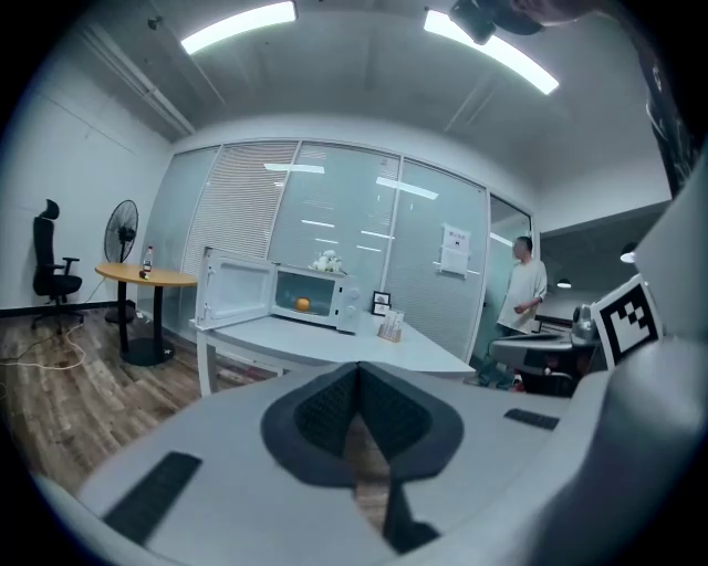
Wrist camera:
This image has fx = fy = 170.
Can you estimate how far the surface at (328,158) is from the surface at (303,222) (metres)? approximately 0.73 meters
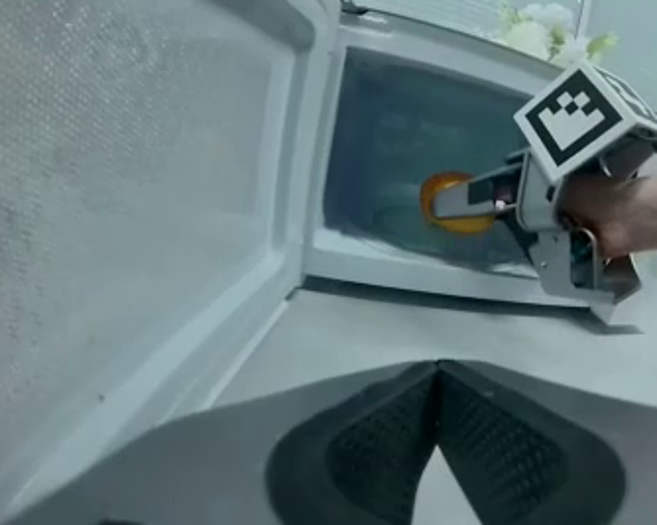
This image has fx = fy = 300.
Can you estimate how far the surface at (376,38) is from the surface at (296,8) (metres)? approximately 0.09 meters
